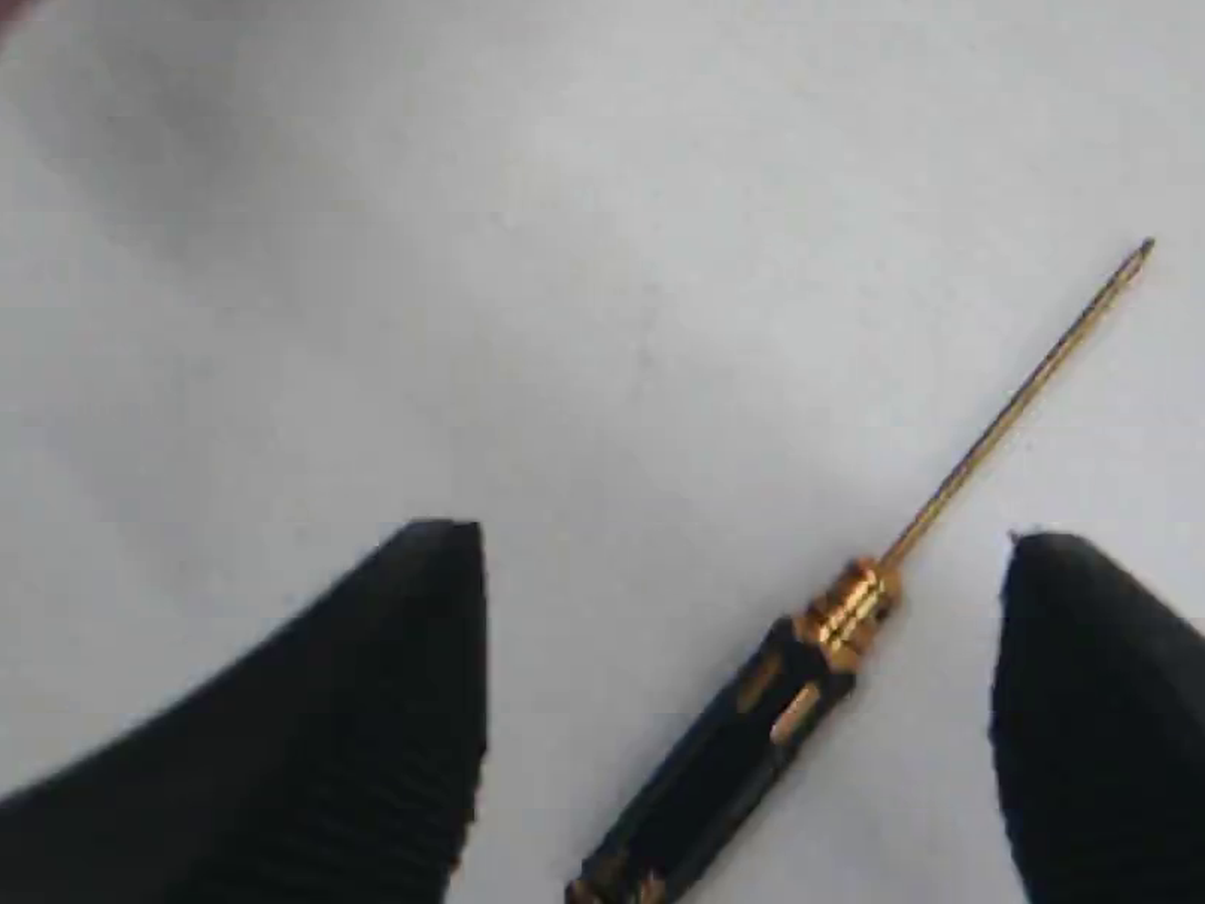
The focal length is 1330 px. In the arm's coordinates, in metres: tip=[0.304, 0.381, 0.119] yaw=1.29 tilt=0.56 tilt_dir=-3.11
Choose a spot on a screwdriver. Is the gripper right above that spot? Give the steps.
Screwdriver: pixel (789, 697)
Where the gripper would land: (858, 584)
Gap right in the image ≈ -0.013 m
Gap up in the image ≈ -0.021 m
Image right, in the arm's axes = (cos(yaw), sin(yaw)) = (cos(1.29), sin(1.29)) = (0.277, 0.961)
Image up, in the arm's axes = (-sin(yaw), cos(yaw)) = (-0.961, 0.277)
Move = gap right × image right + gap up × image up = -0.013 × (0.277, 0.961) + (-0.021) × (-0.961, 0.277) = (0.017, -0.018) m
Target = tip + move = (0.304, 0.381) + (0.017, -0.018) = (0.321, 0.363) m
Length of the move = √(0.017² + (-0.018)²) = 0.025 m
Lined up (within 0.02 m)? 0.025 ≥ 0.02, so no
